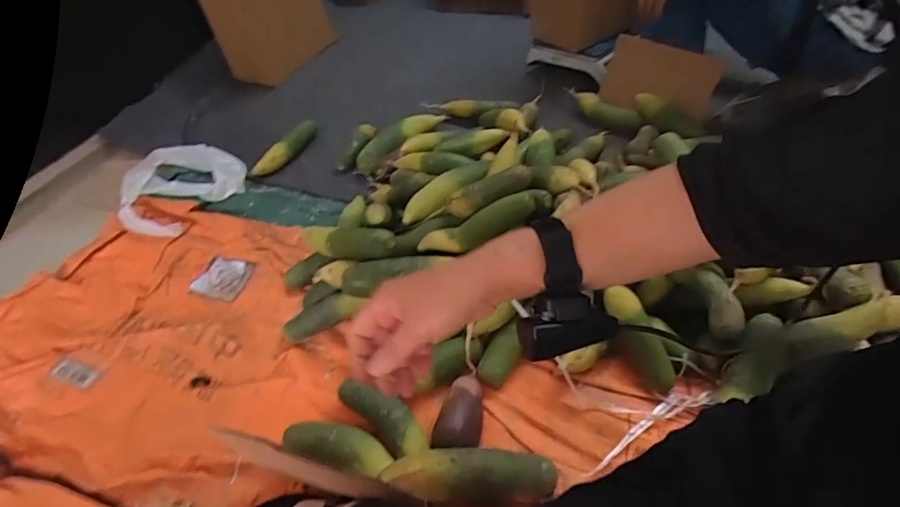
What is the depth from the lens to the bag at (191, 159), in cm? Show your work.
Edge pixels: (123, 226), (230, 153)
Real size parallel to the image plane: about 32.8 cm
Size in the image = sqrt((230 - 123)^2 + (226 - 153)^2) = 130 px
Focal length: about 470 px
Depth = focal length * real size / size in the image = 470 * 32.8 / 130 = 118.6 cm
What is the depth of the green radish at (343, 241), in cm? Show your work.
Edge pixels: (303, 241), (396, 244)
Real size parallel to the image plane: about 17.4 cm
Size in the image = sqrt((396 - 303)^2 + (244 - 241)^2) = 93 px
Depth = focal length * real size / size in the image = 470 * 17.4 / 93 = 87.9 cm
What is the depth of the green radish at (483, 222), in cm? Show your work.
Edge pixels: (421, 252), (547, 192)
Real size parallel to the image plane: about 24.3 cm
Size in the image = sqrt((547 - 421)^2 + (252 - 192)^2) = 140 px
Depth = focal length * real size / size in the image = 470 * 24.3 / 140 = 81.6 cm
